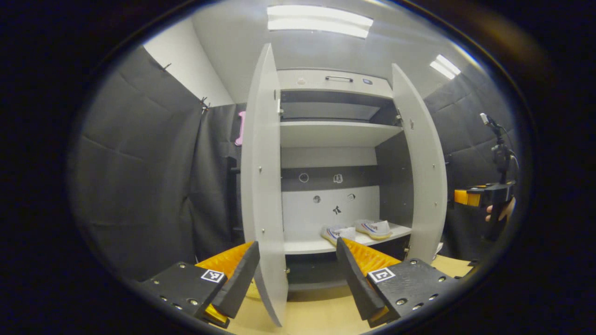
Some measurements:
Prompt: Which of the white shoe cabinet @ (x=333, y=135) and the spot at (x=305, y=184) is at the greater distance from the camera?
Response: spot at (x=305, y=184)

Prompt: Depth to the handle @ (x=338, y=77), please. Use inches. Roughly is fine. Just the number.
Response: 22

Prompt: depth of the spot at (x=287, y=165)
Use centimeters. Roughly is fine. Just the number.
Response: 78

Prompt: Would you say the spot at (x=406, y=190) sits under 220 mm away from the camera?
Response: No.

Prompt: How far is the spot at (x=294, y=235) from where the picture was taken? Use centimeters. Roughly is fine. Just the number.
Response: 62

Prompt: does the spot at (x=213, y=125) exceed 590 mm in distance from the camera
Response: Yes.

